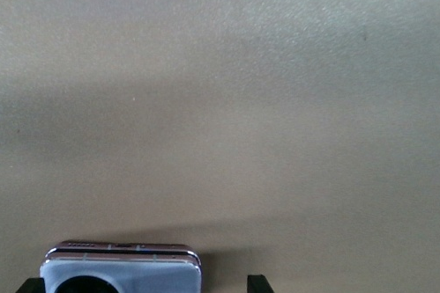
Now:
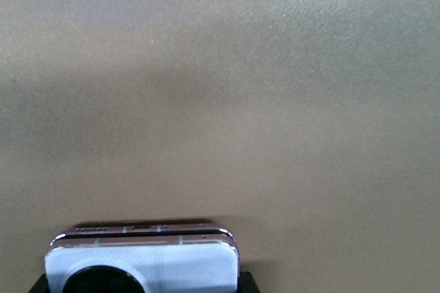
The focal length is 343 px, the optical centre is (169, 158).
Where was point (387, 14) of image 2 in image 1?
[330, 77]
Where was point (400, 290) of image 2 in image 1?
out of view
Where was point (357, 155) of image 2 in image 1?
[311, 191]
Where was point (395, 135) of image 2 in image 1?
[342, 175]
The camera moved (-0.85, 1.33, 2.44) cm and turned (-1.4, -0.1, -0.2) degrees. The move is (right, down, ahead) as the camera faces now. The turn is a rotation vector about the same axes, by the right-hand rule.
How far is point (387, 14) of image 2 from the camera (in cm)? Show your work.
Match in image 1: (330, 77)
Lens distortion: small
With the camera's turn undone = (330, 77) rotated by (1.4, 0.1, 0.2) degrees = (332, 69)
Disparity in x = 332 - 387 = -55 px
Pixels from centre = 332 - 169 = 163 px
Depth = (focal length · move right - pixels from centre · move ahead) / disparity = (343 · (-0.85) - 163 · 2.44) / (-55) = (-291.55 - 397.72) / (-55) = -689.27 / (-55) = 12.5 cm
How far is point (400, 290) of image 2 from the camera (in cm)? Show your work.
Match in image 1: out of view, so can't triangulate
Depth by eye ≈ 15.5 cm
